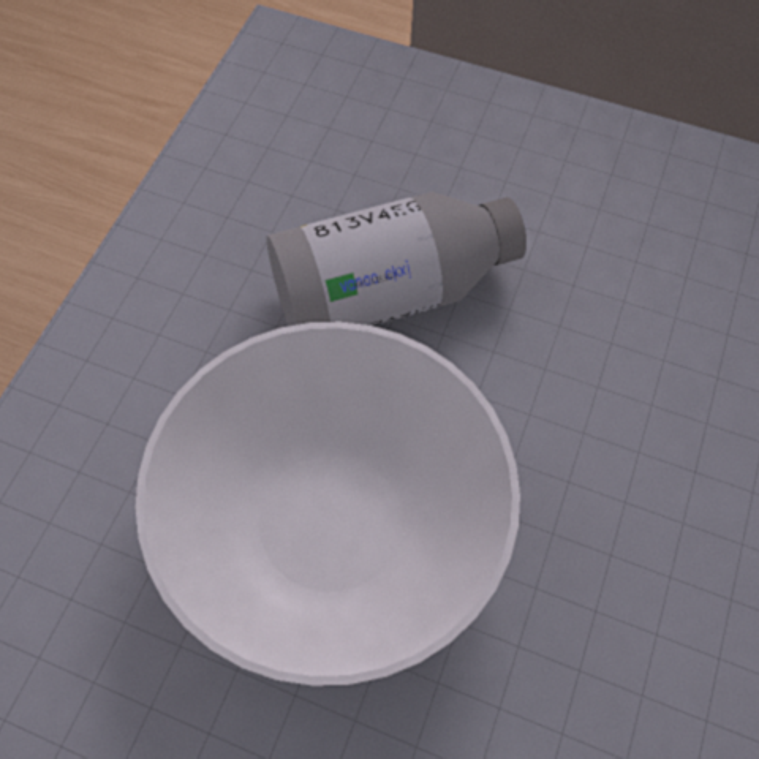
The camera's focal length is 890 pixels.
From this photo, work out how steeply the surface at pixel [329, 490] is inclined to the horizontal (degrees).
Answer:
0 deg
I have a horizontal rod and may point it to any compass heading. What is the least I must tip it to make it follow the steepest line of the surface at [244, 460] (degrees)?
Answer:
38 deg
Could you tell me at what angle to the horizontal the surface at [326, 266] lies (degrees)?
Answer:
21 deg
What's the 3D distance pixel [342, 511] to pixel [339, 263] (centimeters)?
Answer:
10.7 centimeters
